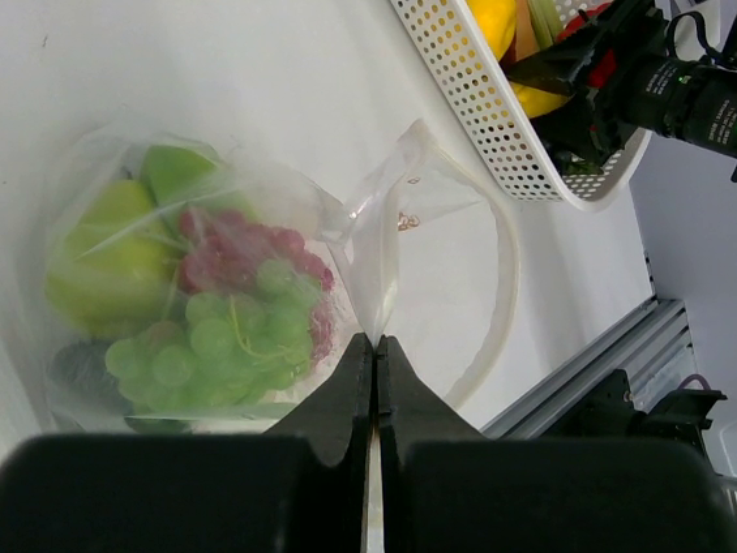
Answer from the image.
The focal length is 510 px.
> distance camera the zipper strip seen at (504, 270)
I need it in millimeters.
527
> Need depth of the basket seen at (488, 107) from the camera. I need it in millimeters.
448
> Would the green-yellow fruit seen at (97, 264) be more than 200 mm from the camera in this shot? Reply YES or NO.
YES
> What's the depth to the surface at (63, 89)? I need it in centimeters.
31
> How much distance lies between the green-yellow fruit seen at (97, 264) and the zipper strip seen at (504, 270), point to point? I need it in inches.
15
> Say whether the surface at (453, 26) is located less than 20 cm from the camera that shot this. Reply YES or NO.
NO
